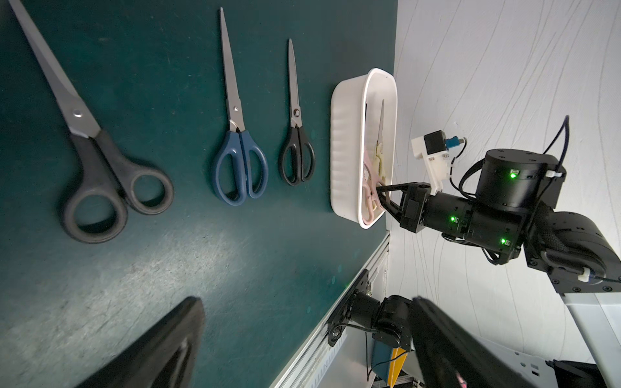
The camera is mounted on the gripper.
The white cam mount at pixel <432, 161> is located 326 millimetres from the end effector's fingertips.
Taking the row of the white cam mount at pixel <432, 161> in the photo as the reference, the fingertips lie below it.
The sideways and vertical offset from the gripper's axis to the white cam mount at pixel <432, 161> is 196 millimetres to the right and 31 millimetres down.
